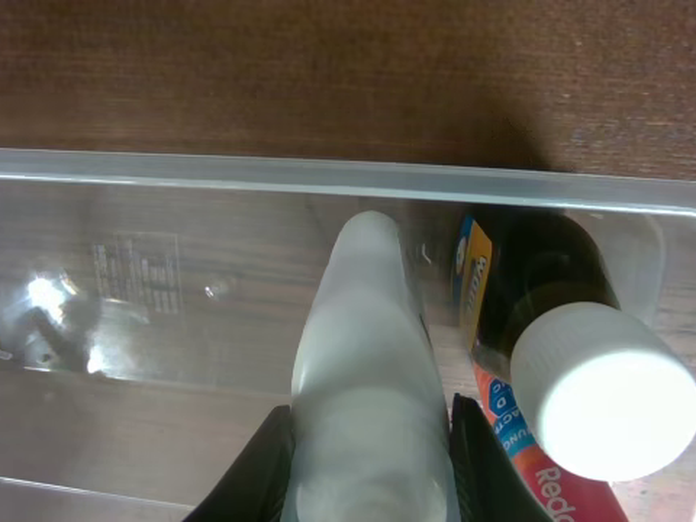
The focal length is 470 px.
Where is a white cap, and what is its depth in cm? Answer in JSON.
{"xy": [605, 386], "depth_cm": 8.3}
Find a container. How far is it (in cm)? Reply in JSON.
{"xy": [109, 270], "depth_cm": 22.2}
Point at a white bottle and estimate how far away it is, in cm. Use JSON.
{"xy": [370, 463], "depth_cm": 7.4}
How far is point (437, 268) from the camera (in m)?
0.20
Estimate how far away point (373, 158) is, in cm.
19.1
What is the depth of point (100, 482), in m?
0.27
